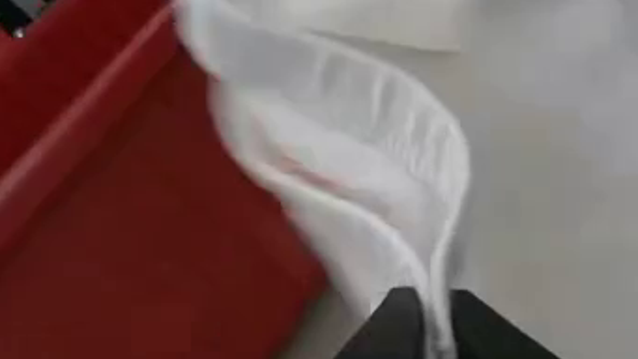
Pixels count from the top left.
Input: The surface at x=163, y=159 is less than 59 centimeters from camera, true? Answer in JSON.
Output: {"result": true}
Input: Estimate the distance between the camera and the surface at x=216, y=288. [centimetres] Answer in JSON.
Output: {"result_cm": 37.3}
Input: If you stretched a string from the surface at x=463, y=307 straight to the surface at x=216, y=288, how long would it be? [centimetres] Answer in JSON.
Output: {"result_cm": 29.6}
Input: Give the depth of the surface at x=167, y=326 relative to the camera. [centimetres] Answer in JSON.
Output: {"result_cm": 35.5}
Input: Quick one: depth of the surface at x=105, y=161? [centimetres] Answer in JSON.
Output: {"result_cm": 31.8}
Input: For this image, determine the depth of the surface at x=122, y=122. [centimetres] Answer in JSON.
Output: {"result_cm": 31.8}
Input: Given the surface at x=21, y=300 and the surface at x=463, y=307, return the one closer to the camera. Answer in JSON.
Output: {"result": "surface at x=463, y=307"}
